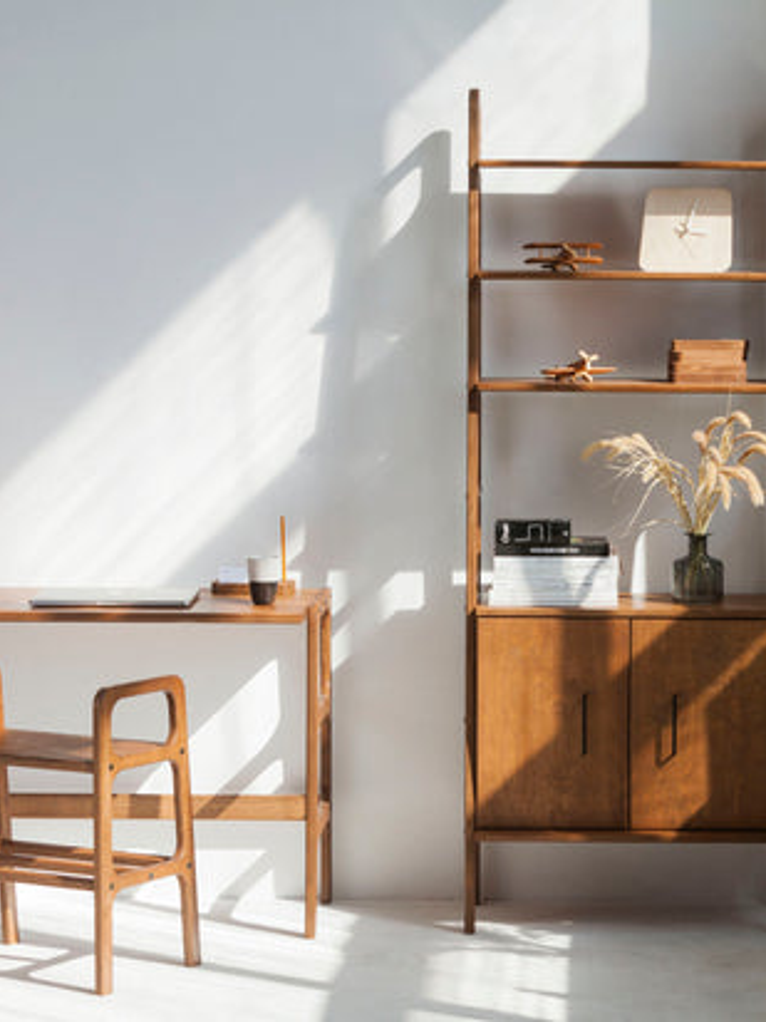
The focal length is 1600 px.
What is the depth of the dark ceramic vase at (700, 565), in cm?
447.3
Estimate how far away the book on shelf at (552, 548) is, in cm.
442.2
